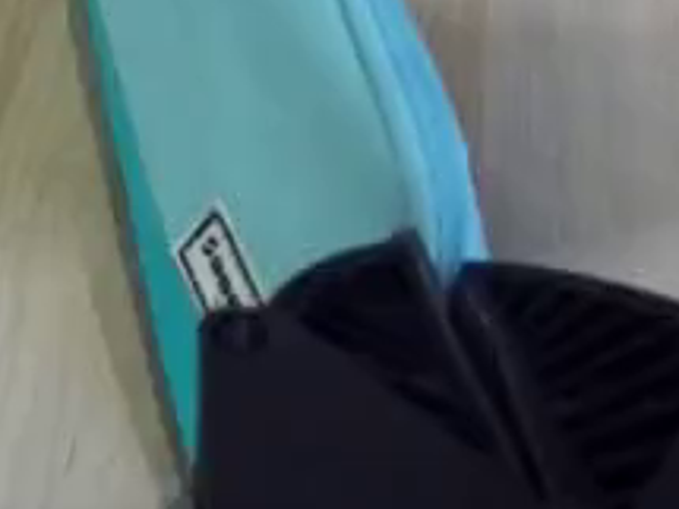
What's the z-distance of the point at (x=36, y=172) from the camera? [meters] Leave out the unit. 0.309
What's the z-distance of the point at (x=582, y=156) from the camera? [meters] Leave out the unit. 0.354
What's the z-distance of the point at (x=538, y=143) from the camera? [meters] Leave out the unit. 0.354
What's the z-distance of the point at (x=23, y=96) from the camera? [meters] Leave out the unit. 0.322
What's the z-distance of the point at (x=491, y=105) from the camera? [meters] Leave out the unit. 0.358
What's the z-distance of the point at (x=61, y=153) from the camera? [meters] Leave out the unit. 0.314
